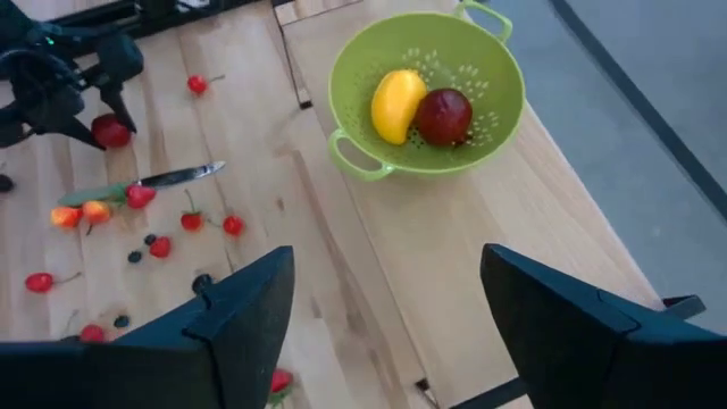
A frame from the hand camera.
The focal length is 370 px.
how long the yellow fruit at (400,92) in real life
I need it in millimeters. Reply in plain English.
The true length of the yellow fruit at (400,92), not its pixel size, is 62 millimeters.
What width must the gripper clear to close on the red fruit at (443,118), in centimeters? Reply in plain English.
The physical width of the red fruit at (443,118) comes out to 4.5 centimeters.
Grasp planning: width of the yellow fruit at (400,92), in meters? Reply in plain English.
The yellow fruit at (400,92) has a width of 0.038 meters.
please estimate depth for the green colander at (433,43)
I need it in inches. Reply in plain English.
The z-distance from the camera to the green colander at (433,43) is 13.0 inches.
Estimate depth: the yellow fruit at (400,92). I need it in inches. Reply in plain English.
The estimated depth of the yellow fruit at (400,92) from the camera is 12.4 inches.
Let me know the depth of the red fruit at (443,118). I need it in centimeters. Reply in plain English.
Measured from the camera, the red fruit at (443,118) is 29.9 centimeters away.
